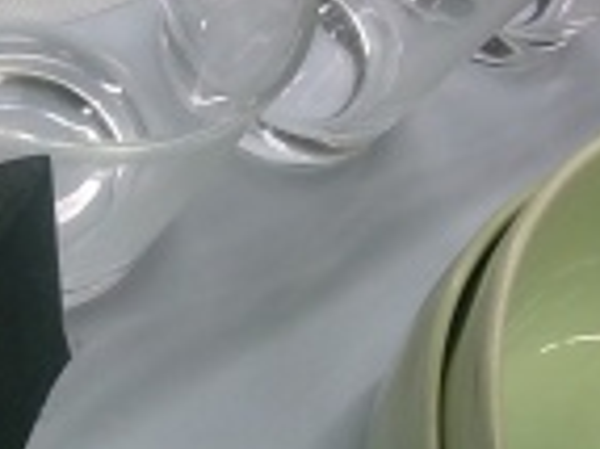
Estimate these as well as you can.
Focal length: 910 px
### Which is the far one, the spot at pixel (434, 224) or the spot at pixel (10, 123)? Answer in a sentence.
The spot at pixel (434, 224) is the more distant one.

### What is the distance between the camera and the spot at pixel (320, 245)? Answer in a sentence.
I'd estimate 22.2 cm.

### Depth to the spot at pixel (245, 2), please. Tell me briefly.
About 16.4 cm.

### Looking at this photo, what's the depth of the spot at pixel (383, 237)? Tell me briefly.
Close to 23.0 cm.

